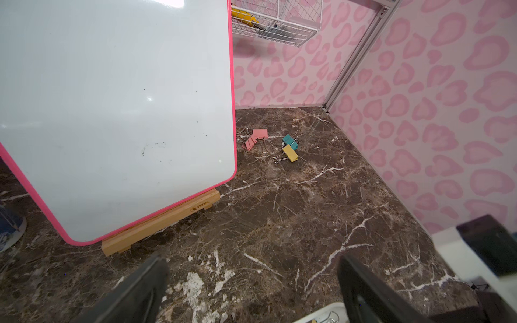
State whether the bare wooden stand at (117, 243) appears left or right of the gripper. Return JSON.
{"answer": "left"}
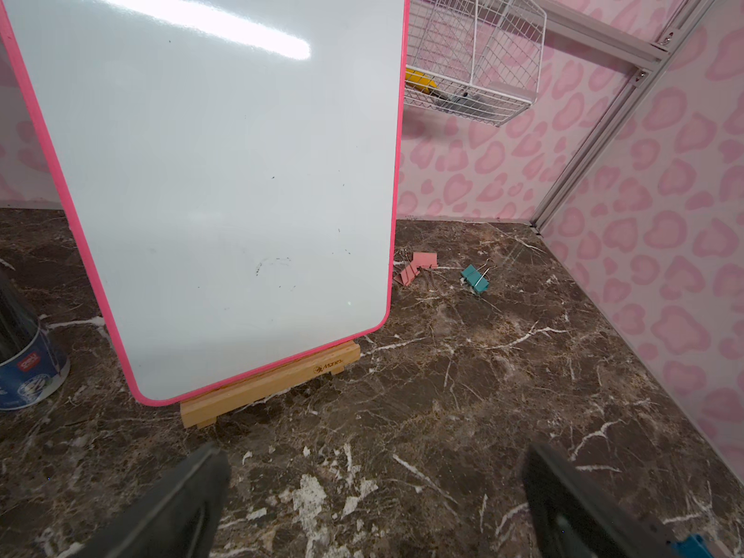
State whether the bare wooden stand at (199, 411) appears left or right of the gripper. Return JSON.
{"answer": "left"}
